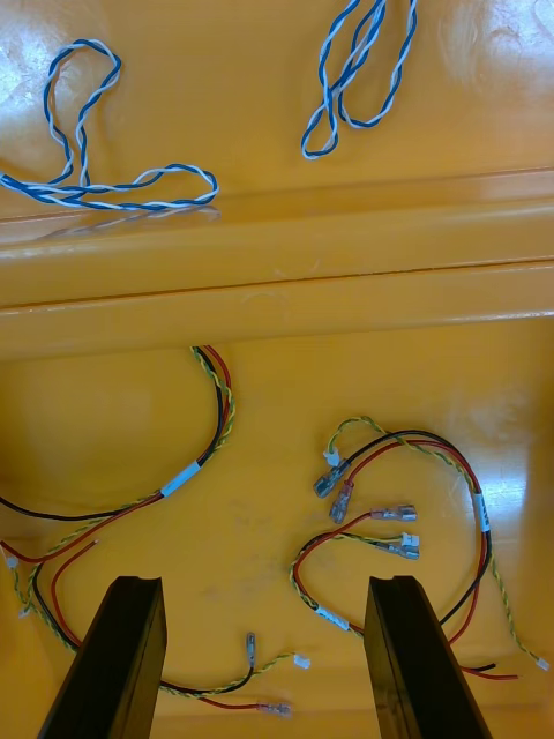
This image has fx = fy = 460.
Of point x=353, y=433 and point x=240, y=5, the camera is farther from point x=353, y=433.
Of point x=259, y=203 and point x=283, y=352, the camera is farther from point x=283, y=352.
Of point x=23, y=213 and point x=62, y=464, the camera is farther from point x=62, y=464.
